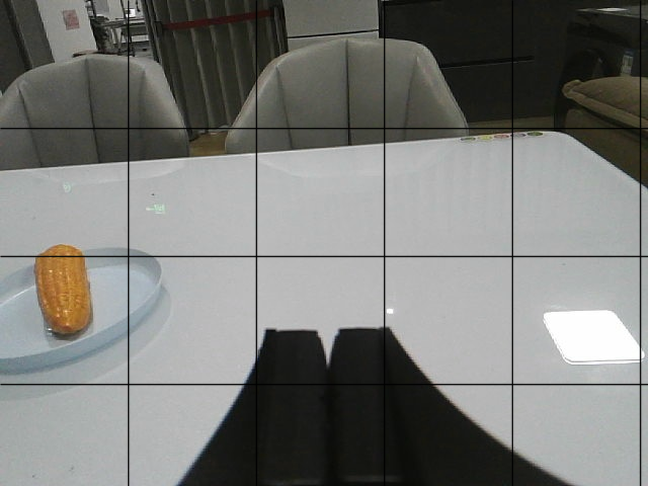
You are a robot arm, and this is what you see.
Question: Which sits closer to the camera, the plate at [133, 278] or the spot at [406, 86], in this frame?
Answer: the plate at [133, 278]

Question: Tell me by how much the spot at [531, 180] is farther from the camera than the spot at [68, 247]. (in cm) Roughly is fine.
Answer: 17 cm

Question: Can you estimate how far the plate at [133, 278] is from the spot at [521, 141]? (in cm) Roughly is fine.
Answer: 65 cm

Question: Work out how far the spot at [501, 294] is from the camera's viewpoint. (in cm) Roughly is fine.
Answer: 45 cm

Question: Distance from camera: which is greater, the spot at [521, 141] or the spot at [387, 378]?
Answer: the spot at [521, 141]

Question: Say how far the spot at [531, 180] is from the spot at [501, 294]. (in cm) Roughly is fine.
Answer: 29 cm

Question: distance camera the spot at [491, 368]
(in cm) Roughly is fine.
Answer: 37 cm

